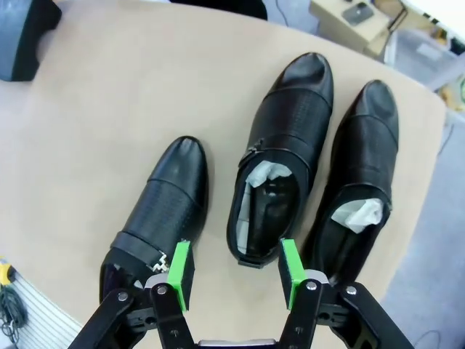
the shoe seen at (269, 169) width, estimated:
73 mm
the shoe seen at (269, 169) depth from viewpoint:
264 mm
